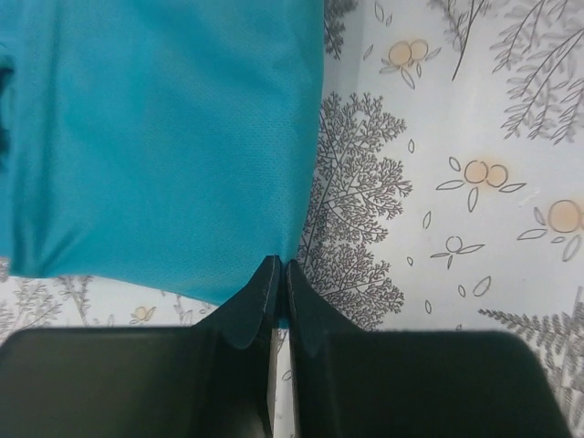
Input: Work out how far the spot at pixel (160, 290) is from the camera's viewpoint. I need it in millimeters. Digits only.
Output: 200
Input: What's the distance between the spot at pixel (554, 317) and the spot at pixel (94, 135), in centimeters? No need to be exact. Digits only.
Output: 24
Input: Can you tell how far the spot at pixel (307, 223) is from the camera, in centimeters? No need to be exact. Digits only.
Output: 17
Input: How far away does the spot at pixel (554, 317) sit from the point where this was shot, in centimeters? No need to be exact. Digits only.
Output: 14
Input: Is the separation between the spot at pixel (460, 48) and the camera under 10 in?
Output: Yes.
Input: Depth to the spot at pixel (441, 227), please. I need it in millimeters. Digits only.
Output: 153
